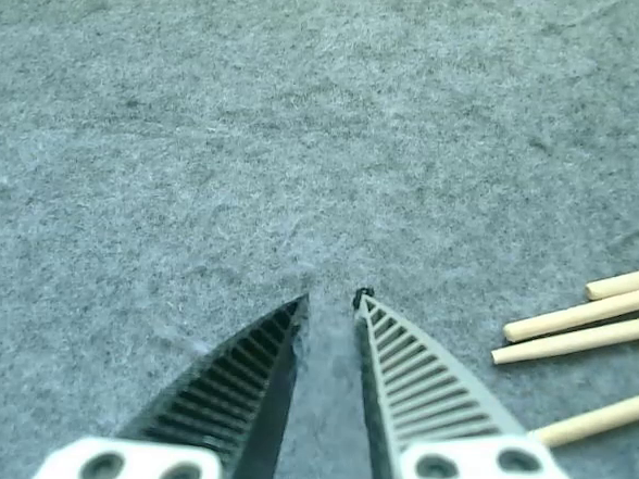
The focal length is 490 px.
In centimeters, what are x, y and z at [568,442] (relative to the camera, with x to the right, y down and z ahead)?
(7.3, 5.9, 14.3)

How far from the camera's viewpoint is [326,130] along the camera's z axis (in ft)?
0.64

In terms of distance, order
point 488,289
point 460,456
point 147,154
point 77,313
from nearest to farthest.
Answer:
point 460,456 → point 488,289 → point 77,313 → point 147,154

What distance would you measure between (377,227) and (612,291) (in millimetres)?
77

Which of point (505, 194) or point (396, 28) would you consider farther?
point (396, 28)

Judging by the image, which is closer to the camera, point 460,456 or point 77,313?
point 460,456

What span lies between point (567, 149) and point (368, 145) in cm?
7.1

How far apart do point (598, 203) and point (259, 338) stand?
12.5cm

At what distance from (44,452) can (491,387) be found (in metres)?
0.15

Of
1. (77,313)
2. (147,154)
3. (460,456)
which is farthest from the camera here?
(147,154)

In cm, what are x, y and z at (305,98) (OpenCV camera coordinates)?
(-0.6, -5.8, 20.0)

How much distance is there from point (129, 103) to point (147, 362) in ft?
0.37

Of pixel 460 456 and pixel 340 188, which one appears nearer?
pixel 460 456

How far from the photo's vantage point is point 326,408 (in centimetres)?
15.7

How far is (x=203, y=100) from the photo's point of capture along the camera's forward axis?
0.681 feet

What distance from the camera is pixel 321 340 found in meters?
0.16

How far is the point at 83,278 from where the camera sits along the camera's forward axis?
0.614 ft

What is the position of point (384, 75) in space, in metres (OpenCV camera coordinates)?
(0.026, -0.067, 0.198)

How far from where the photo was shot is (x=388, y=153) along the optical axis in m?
0.19

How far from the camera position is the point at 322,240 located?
17.7cm

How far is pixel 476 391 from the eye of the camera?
9.4 cm

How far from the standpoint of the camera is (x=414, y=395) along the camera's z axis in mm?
96

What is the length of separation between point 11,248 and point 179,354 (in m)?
0.09
